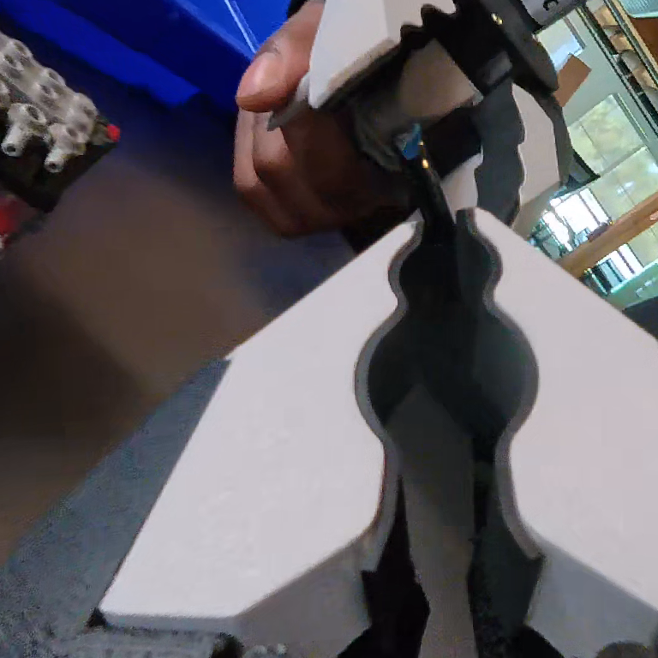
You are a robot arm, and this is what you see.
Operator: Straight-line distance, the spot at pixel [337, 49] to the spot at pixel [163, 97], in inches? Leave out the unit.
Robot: 7.6
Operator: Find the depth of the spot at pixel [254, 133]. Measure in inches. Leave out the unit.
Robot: 10.3
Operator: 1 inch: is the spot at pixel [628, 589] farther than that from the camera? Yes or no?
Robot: yes
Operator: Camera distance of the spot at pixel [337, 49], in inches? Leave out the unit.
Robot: 6.1
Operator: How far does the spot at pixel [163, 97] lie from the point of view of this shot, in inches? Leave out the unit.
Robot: 12.9
